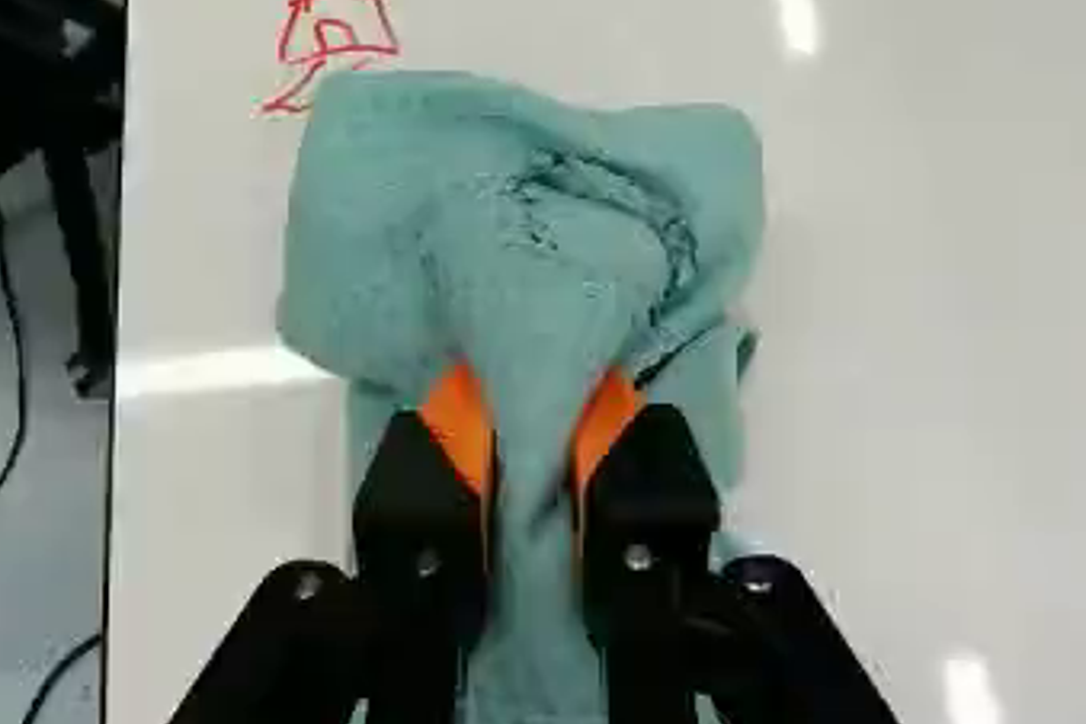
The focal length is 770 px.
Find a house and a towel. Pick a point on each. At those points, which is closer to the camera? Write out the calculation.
House: at (337, 30), depth ~ 29.2 cm
Towel: at (526, 225), depth ~ 16.3 cm
Compare the depths: 16.3 < 29.2
Answer: towel
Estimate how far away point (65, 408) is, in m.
1.013
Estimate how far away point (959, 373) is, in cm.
25.6
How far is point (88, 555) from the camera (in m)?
0.960
